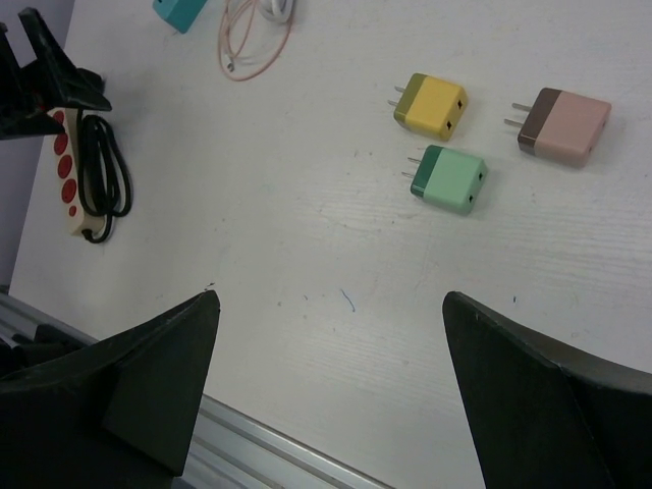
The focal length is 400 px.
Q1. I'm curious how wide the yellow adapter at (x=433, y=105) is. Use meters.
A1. 0.049 m

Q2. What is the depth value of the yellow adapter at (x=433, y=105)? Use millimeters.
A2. 309 mm

